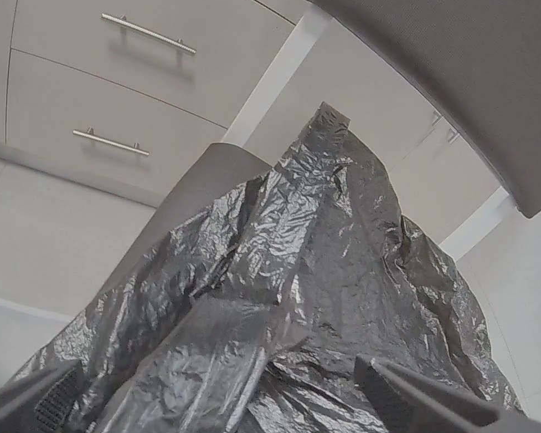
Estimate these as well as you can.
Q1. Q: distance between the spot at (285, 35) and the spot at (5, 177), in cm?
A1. around 68.2 cm

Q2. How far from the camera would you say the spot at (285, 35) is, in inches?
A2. around 16.5 in

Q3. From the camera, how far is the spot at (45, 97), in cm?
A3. around 39.4 cm

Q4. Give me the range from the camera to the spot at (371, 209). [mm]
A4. around 235 mm

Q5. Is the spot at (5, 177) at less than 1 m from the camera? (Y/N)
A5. Y

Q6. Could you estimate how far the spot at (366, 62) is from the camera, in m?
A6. around 0.484 m

